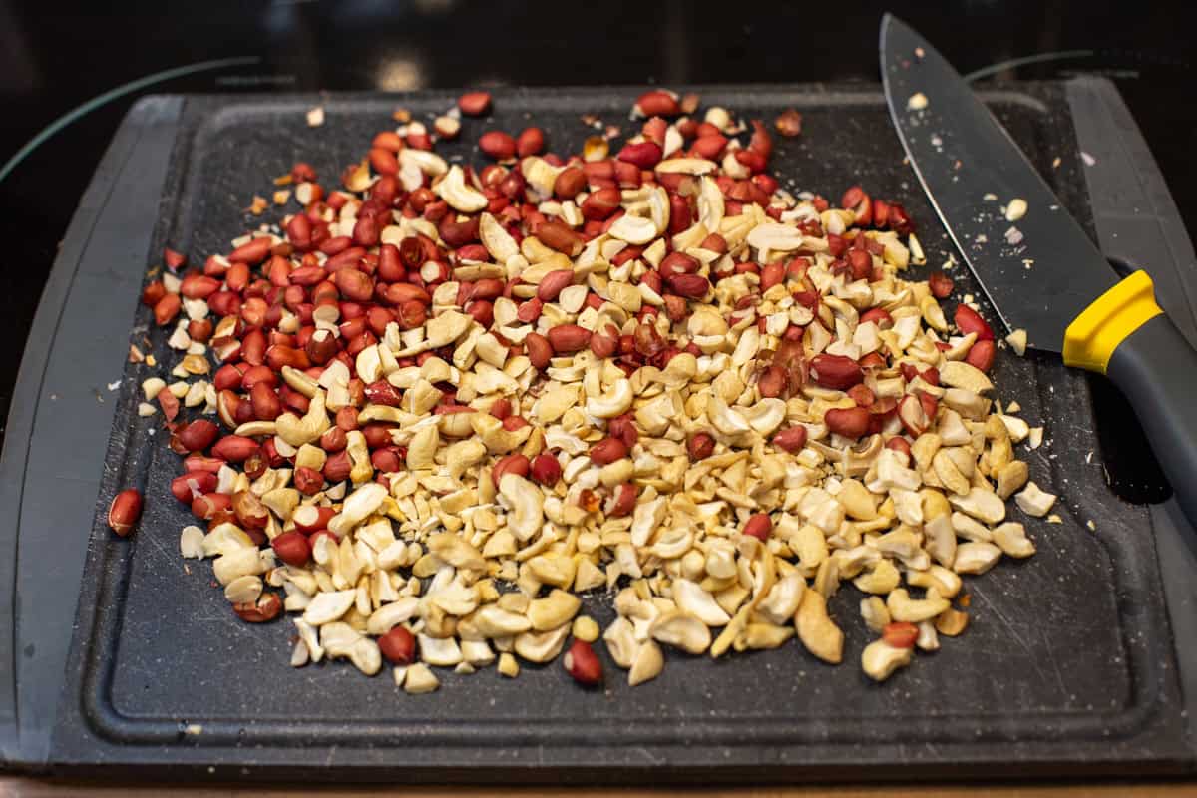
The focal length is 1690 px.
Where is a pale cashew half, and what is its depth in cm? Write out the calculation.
Location: (819, 628)
Opposite edges: (803, 593), (834, 664)
Span in pixels = √((834 - 803)² + (664 - 593)²) = 77 px
Actual span ≈ 2.3 cm
Depth = focal length · actual span / span in pixels = 1690 · 2.3 / 77 = 50.5 cm
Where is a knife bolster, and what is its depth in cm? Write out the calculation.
Location: (1109, 322)
Opposite edges: (1067, 364), (1150, 277)
Span in pixels = √((1150 - 1067)² + (364 - 277)²) = 120 px
Actual span ≈ 3.8 cm
Depth = focal length · actual span / span in pixels = 1690 · 3.8 / 120 = 53.5 cm
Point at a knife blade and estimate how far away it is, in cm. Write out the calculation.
Location: (1000, 175)
Opposite edges: (881, 24), (1070, 321)
Span in pixels = √((1070 - 881)² + (321 - 24)²) = 352 px
Actual span ≈ 12.0 cm
Depth = focal length · actual span / span in pixels = 1690 · 12.0 / 352 = 57.6 cm
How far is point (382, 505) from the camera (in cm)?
52.2
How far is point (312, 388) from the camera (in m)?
0.55
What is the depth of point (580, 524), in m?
0.51
